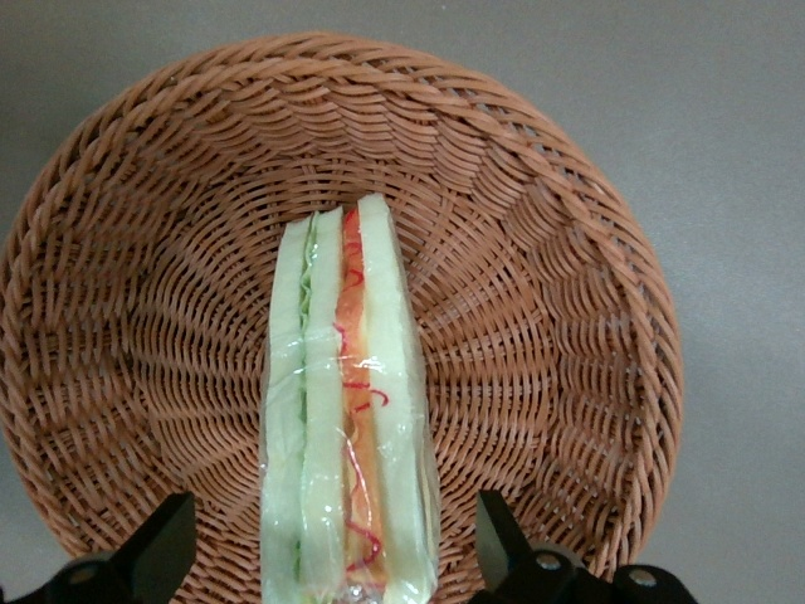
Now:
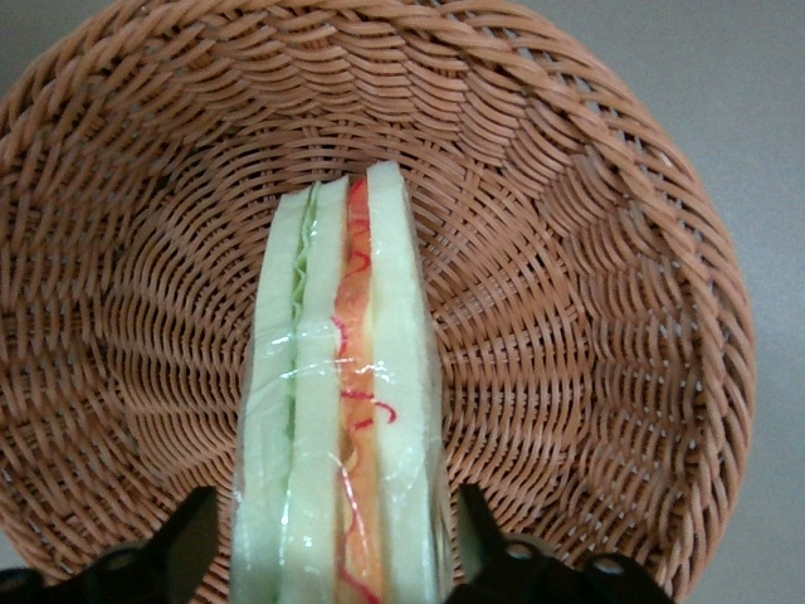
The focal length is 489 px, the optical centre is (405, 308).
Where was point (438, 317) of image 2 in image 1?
[422, 323]
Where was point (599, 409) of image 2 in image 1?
[565, 398]
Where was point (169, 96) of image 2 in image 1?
[189, 145]
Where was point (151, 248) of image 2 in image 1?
[172, 272]
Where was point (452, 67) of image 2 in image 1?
[424, 117]
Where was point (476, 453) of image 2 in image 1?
[460, 441]
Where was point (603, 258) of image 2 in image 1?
[558, 268]
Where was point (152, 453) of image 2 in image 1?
[174, 454]
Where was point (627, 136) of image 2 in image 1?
[567, 170]
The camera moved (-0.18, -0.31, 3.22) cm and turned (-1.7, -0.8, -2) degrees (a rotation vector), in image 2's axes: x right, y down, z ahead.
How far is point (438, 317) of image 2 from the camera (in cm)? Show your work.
Same point in image 1: (422, 323)
Lens distortion: small
Corrected for the turn = (422, 323) rotated by (1.7, 0.8, 2) degrees = (429, 309)
Parallax in x = 429 − 438 = -9 px, too small to triangulate
Depth ≈ 19.4 cm
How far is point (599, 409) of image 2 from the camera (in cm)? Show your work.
Same point in image 1: (565, 398)
Lens distortion: small
Corrected for the turn = (565, 398) rotated by (1.7, 0.8, 2) degrees = (569, 389)
Parallax in x = 569 − 599 = -30 px
Pixels from centre = 569 − 405 = 164 px
Depth = (focal length × move right − pixels from centre × move ahead) ÷ parallax = (489 × (-0.18) − 164 × 3.22) ÷ (-30) = (-88.02 − 528.08) ÷ (-30) = -616.1 ÷ (-30) = 20.5 cm
